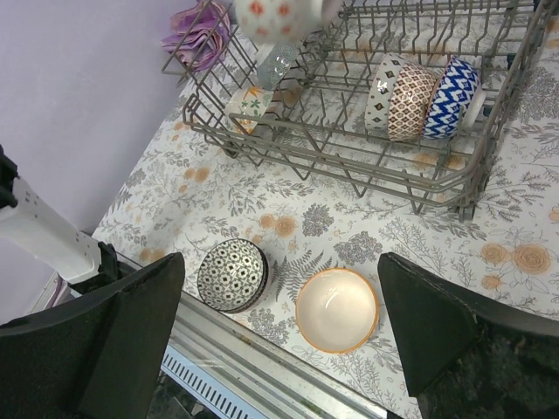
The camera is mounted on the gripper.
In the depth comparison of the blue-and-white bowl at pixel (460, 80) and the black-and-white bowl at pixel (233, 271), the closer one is the blue-and-white bowl.
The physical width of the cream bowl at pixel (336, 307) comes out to 11.0 cm.
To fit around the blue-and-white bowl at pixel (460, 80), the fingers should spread 4.7 cm.
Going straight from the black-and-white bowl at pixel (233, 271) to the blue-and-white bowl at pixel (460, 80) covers 40.7 cm.
